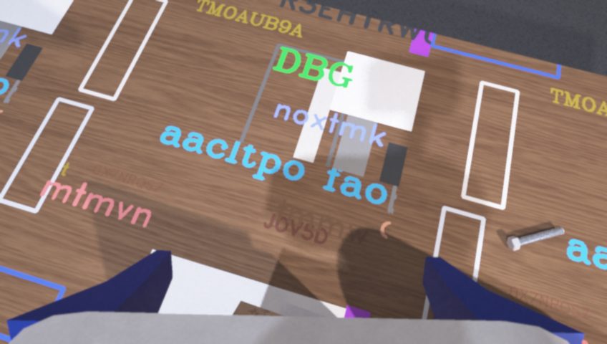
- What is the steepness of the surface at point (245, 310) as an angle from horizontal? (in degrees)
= 53
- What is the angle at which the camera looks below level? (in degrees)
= 68
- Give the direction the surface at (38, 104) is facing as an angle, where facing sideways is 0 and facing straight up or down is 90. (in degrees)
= 90
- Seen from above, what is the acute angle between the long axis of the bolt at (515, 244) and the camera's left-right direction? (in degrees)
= 14
